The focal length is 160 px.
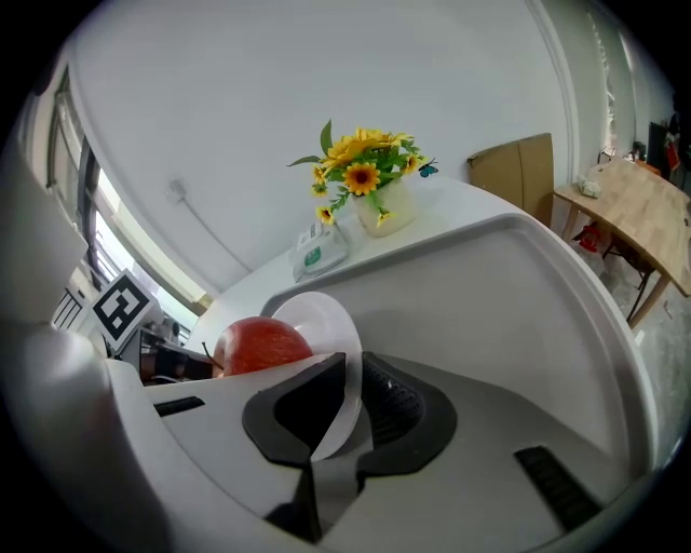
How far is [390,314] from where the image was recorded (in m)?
0.15

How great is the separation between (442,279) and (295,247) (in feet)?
0.92

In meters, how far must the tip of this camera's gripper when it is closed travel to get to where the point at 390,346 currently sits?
0.04

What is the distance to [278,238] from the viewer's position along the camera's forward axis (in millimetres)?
630

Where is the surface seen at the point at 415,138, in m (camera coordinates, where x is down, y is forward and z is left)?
(-0.458, 0.431, -0.211)

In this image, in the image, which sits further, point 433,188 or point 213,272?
point 213,272

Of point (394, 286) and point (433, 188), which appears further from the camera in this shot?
point (433, 188)

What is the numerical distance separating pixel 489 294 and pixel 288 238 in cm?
66.4

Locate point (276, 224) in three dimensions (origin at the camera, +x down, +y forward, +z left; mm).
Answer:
(-204, 593, 295)

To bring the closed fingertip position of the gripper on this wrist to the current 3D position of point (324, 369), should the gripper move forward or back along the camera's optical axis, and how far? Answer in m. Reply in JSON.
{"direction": "back", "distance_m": 0.026}

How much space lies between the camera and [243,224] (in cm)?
57.8

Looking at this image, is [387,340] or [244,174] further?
[244,174]

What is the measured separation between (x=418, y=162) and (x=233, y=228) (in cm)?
70.3

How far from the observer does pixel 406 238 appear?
24.2cm

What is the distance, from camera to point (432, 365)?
103 mm

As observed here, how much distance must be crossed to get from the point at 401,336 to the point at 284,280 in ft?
1.07

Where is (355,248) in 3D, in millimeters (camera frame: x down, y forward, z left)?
(-49, 294, -7)

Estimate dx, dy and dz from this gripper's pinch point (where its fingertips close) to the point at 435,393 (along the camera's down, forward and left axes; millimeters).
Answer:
(-4, -51, -42)

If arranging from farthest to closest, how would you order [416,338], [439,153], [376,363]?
[439,153] > [416,338] > [376,363]

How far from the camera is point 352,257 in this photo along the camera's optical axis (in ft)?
0.92

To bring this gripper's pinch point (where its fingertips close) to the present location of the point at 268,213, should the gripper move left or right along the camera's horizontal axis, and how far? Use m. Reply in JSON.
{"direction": "left", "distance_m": 0.312}

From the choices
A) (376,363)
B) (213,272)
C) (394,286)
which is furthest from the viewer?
(213,272)

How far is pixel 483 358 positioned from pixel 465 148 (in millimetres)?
721

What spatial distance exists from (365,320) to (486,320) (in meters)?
0.11

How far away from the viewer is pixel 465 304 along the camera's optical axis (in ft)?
0.38

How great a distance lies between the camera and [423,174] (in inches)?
9.94

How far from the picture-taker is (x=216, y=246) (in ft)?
2.05
